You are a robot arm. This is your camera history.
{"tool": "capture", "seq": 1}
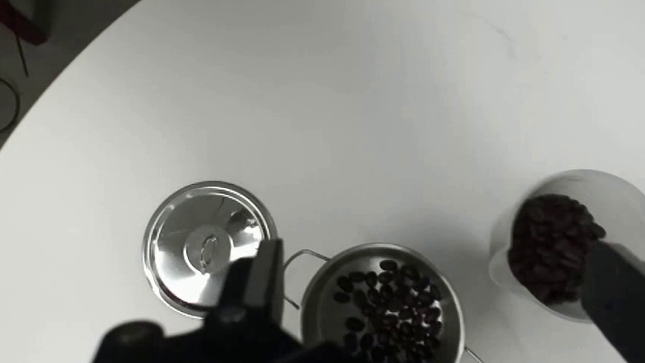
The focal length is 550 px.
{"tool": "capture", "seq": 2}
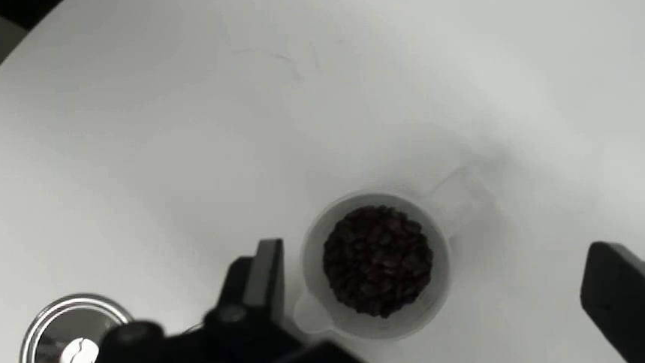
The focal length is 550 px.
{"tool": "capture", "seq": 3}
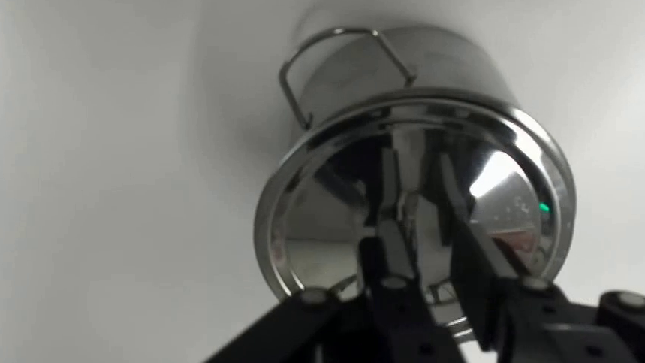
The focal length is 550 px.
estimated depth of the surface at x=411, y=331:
102 mm
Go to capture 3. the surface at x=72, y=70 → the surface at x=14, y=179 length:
67 mm
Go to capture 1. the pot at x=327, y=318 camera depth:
339 mm
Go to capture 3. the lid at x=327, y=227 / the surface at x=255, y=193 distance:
84 mm
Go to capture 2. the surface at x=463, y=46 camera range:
394 mm
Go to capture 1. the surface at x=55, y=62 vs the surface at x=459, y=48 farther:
the surface at x=55, y=62
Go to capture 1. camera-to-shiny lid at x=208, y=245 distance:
405 mm
